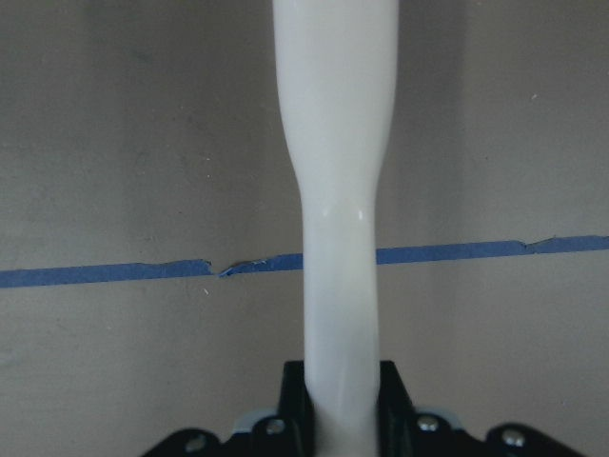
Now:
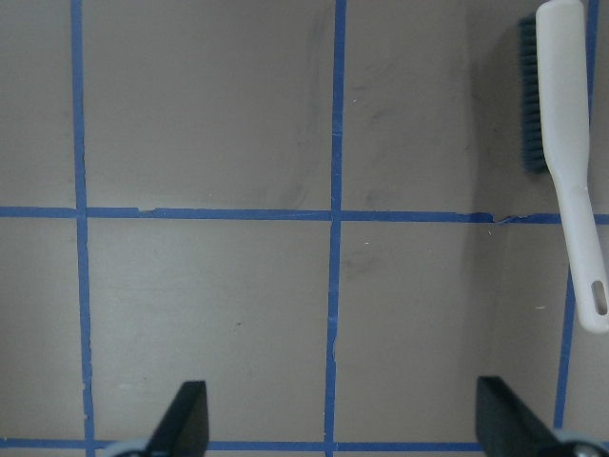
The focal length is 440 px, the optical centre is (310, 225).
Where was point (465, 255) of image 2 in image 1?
[171, 330]
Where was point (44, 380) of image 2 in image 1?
out of view
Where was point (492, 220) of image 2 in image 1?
[209, 271]
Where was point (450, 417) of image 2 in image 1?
out of view
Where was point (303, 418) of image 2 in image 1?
out of view
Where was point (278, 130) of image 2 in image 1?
out of view
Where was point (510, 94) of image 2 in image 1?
[209, 48]
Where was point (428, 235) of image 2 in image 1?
[99, 304]
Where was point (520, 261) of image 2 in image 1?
[264, 331]
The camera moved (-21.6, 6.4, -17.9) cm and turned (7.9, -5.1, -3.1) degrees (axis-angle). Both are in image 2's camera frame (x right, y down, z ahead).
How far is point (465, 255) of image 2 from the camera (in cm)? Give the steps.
In image 1: (171, 330)
Lens distortion: small
Without the rotation = (171, 330) rotated by (-7.9, 5.1, 3.1) degrees = (201, 386)
Shift in x = 201 - 465 = -264 px
Pixels from centre = 201 - 310 = -109 px
Depth = (focal length * move right - pixels from centre * move ahead) / shift = (440 * (-21.6) - (-109) * (-17.9)) / (-264) = (-9504 - 1951.1) / (-264) = -11455.1 / (-264) = 43.4 cm
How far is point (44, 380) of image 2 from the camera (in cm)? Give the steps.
In image 1: out of view, so can't triangulate
Depth by eye ≈ 44.2 cm
